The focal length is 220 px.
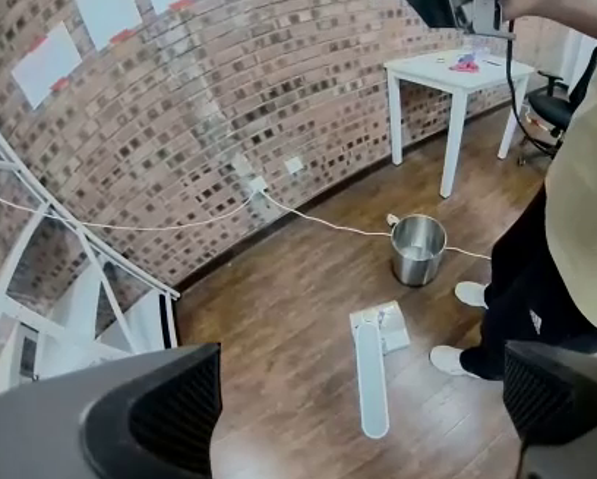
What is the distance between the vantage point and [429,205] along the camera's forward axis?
1.217 m

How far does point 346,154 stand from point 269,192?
21.65 inches

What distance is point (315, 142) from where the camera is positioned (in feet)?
4.169

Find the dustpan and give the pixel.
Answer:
[372,372]

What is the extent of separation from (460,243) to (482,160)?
87.0 cm

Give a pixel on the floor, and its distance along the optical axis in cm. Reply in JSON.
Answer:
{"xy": [290, 356], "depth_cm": 103.3}

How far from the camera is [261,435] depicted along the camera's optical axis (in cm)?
86.1

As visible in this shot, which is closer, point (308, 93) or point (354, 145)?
point (308, 93)

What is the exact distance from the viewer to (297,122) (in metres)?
1.154

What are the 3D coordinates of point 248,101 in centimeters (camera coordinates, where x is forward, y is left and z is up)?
(100.4, 27.2, 64.9)

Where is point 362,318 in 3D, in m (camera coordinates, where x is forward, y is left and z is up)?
(0.989, -0.288, -0.381)

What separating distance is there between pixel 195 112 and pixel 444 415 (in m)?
1.696

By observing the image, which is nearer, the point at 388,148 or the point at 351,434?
the point at 351,434

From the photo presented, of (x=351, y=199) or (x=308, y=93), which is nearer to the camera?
(x=308, y=93)

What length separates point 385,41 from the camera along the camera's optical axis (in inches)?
37.24

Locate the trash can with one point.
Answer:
(419, 254)

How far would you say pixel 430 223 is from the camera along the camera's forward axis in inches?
34.15

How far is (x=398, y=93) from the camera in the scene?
1.127m

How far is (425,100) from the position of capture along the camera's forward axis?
4.201 feet

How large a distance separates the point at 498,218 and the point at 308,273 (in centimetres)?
121.0
